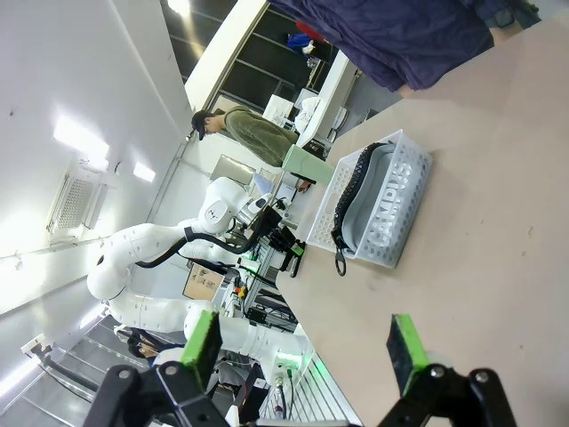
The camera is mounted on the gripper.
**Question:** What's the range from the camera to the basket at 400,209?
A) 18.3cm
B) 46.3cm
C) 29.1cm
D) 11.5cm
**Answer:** B) 46.3cm

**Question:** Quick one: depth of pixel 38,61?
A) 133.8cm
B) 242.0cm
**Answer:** A) 133.8cm

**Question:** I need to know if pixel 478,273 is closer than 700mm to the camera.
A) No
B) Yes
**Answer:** B) Yes

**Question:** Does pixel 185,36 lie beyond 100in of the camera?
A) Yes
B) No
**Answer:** A) Yes

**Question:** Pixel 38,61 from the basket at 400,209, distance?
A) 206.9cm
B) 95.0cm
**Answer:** A) 206.9cm

